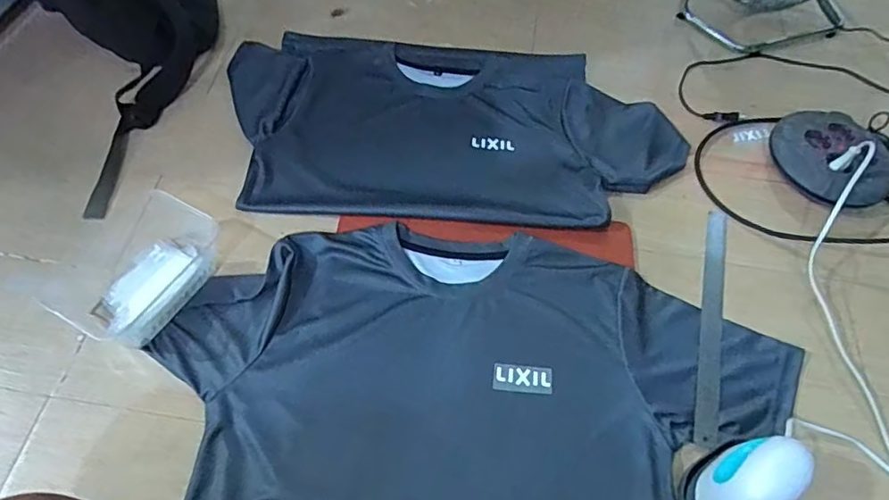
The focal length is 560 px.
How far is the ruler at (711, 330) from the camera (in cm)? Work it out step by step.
Edges: (716, 210), (705, 449)
Real size ≈ 29.4 cm
Size in pixels = sqrt((716 - 705)^2 + (449 - 210)^2) = 239 px
Distance from the camera = focal length * real size / size in pixels = 560 * 29.4 / 239 = 68.9 cm
